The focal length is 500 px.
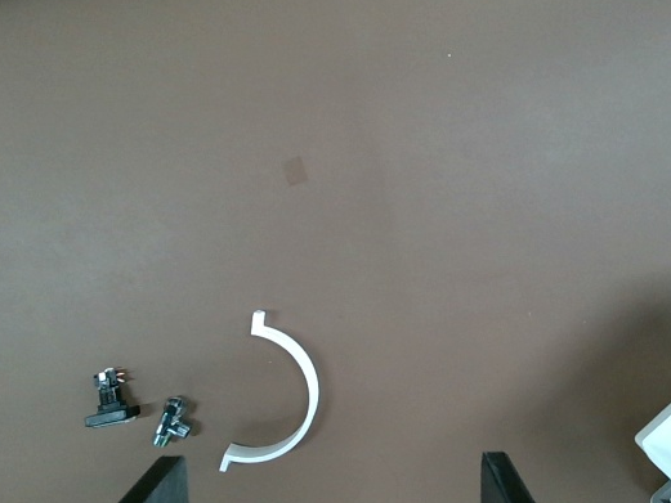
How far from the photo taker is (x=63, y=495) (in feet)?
2.028

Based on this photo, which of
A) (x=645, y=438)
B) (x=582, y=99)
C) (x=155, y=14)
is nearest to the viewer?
(x=645, y=438)

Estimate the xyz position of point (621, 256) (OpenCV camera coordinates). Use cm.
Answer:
(32.1, 0.5, 53.9)

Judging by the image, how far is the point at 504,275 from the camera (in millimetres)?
554

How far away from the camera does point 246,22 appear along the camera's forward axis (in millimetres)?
572

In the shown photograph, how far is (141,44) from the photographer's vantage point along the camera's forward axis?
0.586m

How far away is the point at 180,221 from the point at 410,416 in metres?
0.349

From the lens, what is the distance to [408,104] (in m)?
0.558

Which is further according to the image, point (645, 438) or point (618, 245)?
point (618, 245)

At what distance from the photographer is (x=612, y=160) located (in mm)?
537

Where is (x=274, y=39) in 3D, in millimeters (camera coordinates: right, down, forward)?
(-66, -235, 570)

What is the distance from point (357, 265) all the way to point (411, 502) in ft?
0.952

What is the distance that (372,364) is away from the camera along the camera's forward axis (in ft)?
1.879

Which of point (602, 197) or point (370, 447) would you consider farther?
point (370, 447)

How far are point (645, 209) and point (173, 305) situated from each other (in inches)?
21.65

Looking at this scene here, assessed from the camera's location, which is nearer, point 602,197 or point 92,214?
point 602,197

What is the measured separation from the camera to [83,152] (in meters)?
0.598

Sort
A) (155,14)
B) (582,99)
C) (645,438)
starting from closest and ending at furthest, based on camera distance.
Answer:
(645,438), (582,99), (155,14)

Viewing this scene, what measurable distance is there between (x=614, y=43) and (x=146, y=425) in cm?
69.2

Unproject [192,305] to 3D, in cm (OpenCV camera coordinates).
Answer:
(-16.6, 6.4, 59.2)

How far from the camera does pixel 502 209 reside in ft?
1.809

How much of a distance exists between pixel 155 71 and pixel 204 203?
0.518ft

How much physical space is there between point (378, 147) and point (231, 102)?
0.173 meters
